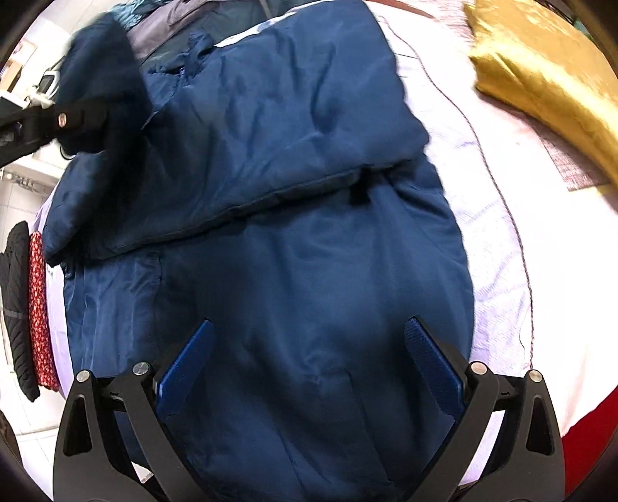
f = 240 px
Does the photo show a navy jacket? Yes or no?
yes
How long would a straight line from point 453,377 to point 345,356 be (centimetres)?
8.3 cm
